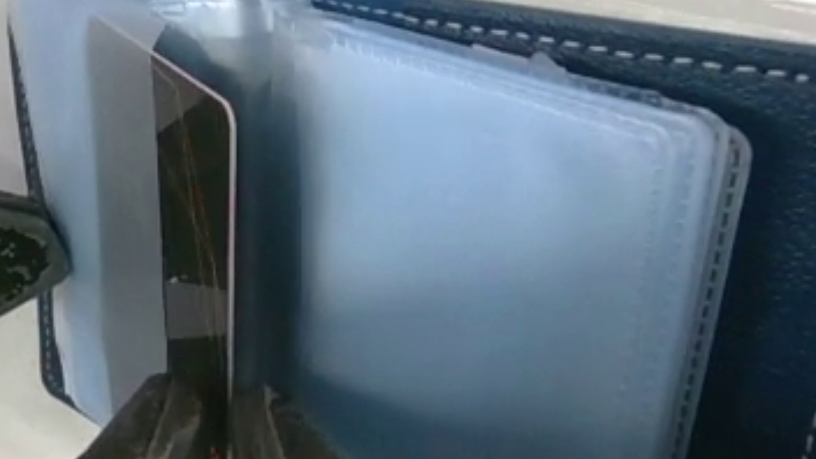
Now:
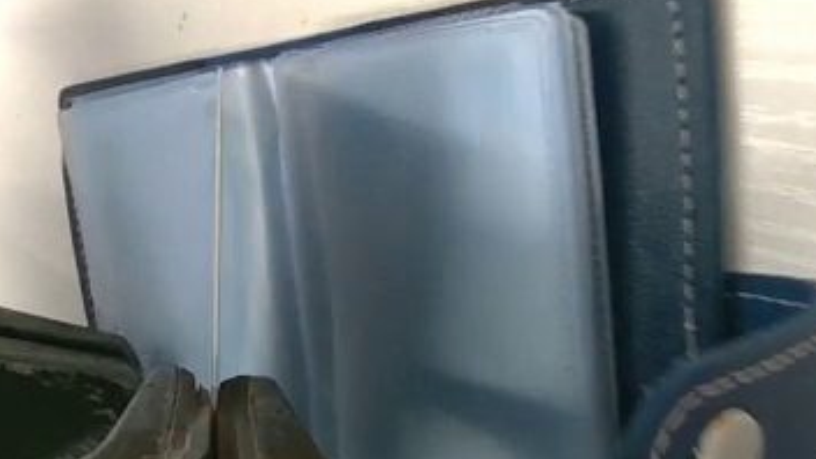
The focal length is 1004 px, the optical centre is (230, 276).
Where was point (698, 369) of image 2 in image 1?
moved
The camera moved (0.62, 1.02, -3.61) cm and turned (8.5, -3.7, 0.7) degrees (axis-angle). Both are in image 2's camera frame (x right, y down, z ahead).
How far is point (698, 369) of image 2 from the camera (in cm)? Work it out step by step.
Match in image 1: it moved, so can't triangulate
Estimated depth ≈ 10.0 cm
